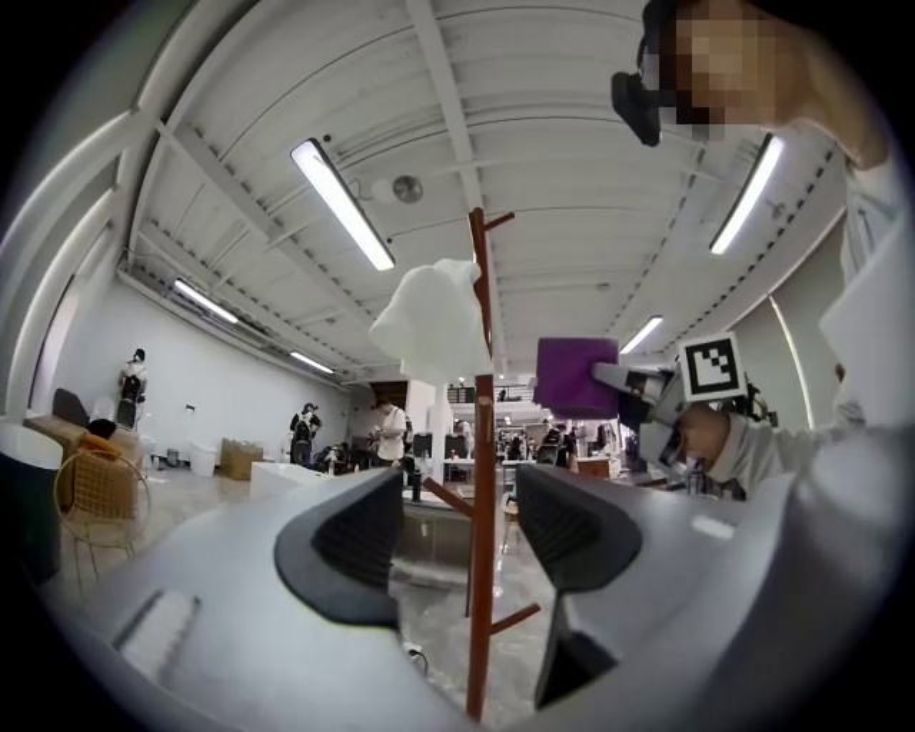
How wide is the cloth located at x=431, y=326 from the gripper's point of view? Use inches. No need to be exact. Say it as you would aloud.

seven inches

